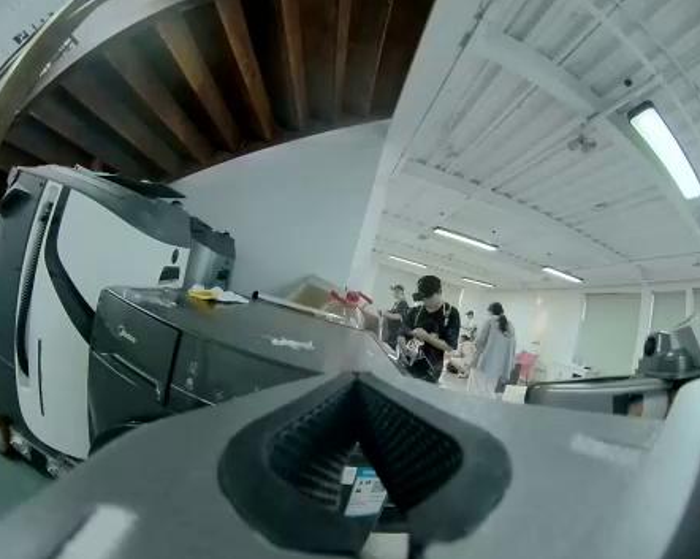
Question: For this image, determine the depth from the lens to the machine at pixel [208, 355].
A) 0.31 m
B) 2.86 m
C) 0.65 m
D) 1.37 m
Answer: A) 0.31 m

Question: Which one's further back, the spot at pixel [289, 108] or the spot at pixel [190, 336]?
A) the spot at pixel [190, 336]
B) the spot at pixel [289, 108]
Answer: B) the spot at pixel [289, 108]

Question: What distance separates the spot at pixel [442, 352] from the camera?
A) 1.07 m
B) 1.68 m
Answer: B) 1.68 m

